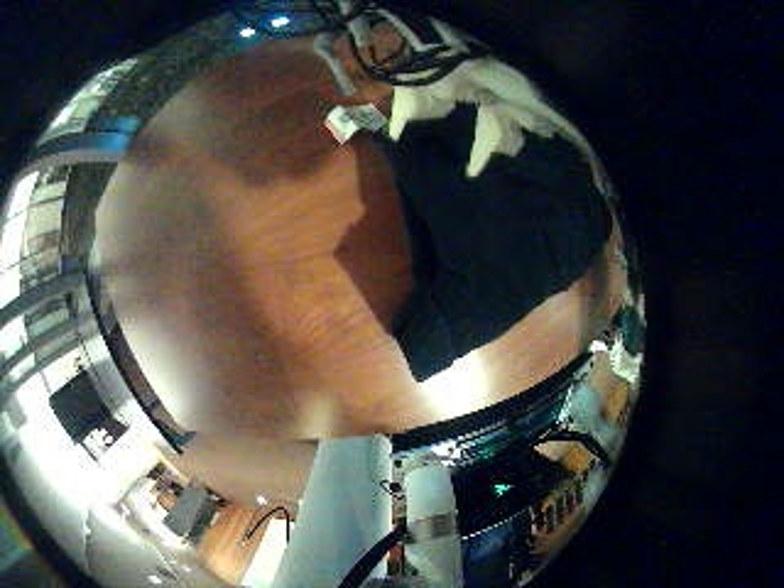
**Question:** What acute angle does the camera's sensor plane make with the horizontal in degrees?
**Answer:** 14

